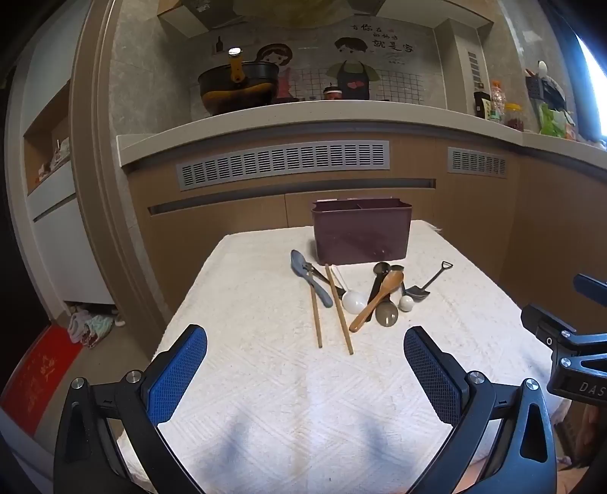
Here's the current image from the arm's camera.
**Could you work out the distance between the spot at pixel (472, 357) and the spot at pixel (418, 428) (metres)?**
about 0.115 m

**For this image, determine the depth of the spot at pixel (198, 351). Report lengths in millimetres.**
about 98 mm

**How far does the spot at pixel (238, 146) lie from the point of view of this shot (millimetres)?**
about 545 mm

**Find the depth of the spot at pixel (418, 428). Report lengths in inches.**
about 5.9 in

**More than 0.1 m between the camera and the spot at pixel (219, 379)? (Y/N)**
Y

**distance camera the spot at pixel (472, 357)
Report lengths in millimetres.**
about 203 mm

